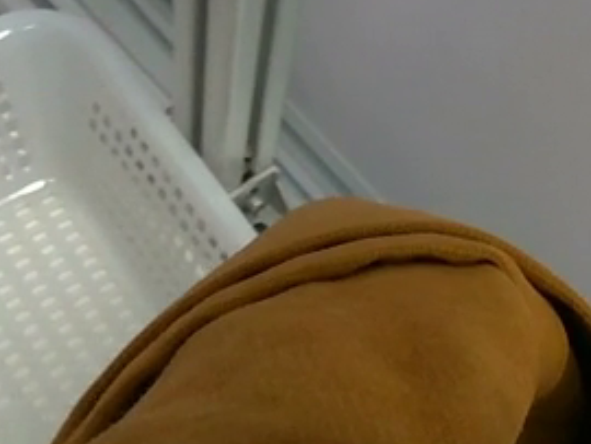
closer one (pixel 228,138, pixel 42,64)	pixel 228,138
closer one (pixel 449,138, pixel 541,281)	pixel 541,281
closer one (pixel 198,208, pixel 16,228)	pixel 198,208
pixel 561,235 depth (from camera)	42.3 centimetres
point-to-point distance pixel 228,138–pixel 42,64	12.4 centimetres
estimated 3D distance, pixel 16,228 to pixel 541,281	43.5 centimetres
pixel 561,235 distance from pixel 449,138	7.9 centimetres
